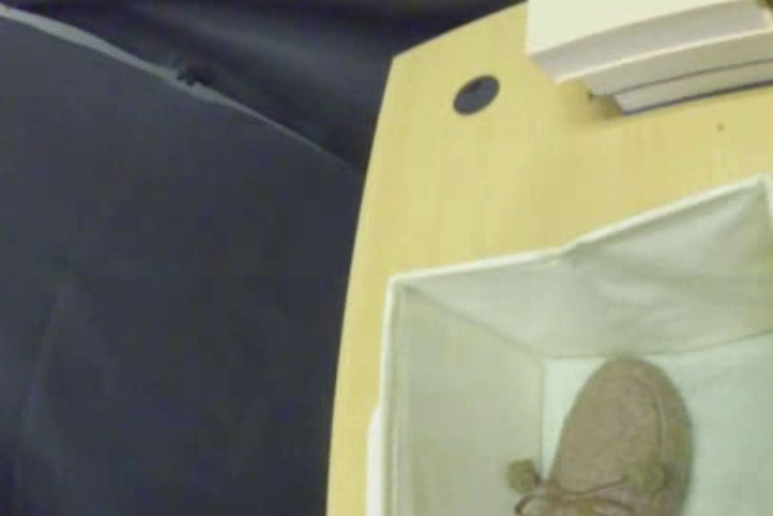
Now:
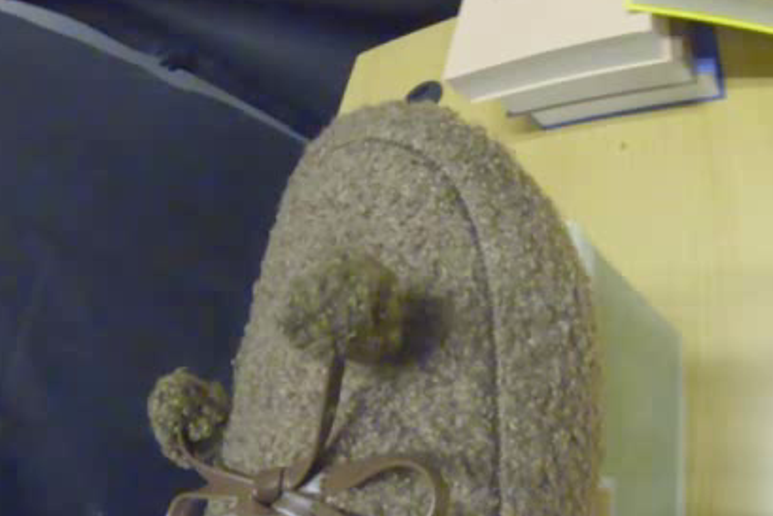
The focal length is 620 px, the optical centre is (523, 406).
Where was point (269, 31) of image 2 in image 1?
[291, 37]
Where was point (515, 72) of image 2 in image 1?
[607, 45]
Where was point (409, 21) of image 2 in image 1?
[445, 20]
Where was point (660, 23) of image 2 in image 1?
out of view
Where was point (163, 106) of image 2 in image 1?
[181, 121]
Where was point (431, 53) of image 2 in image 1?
[489, 43]
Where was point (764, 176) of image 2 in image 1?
out of view
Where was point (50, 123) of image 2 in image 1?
[60, 140]
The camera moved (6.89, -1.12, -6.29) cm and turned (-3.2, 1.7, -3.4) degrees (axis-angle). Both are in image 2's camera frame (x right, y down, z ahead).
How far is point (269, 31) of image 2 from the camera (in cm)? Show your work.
Same point in image 1: (291, 37)
Lens distortion: too large to triangulate
Depth ≈ 69.0 cm
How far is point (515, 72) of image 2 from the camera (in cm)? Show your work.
Same point in image 1: (607, 45)
Lens distortion: too large to triangulate
Depth ≈ 39.7 cm
